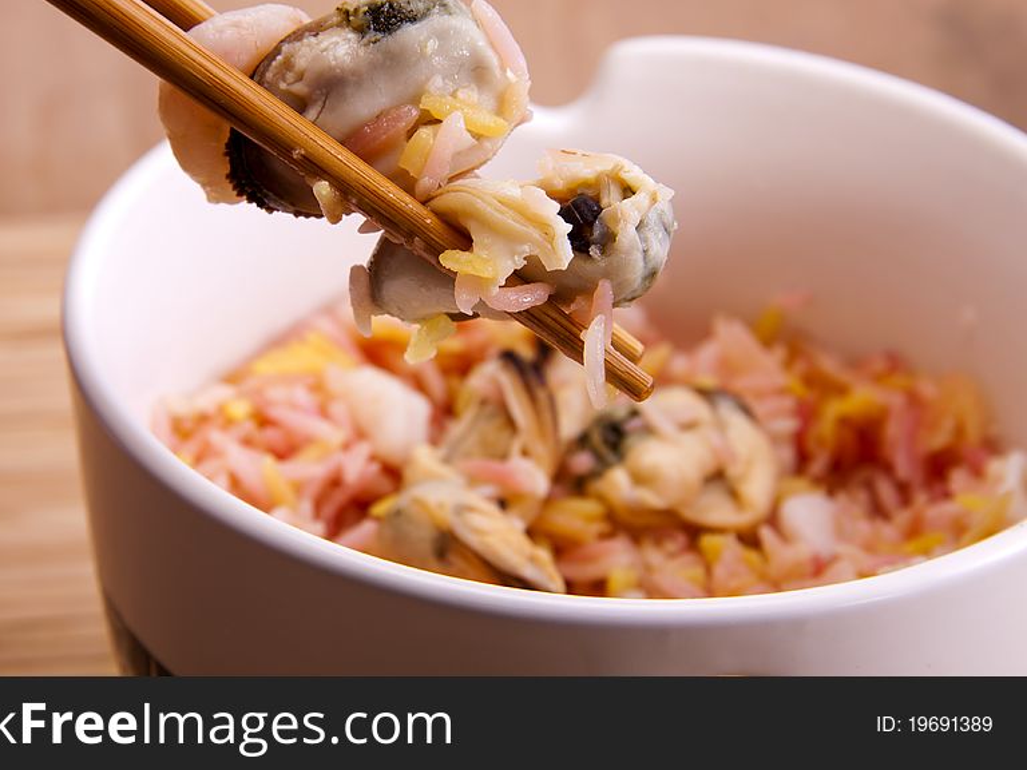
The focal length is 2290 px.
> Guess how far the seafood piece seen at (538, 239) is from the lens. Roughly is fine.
11 inches
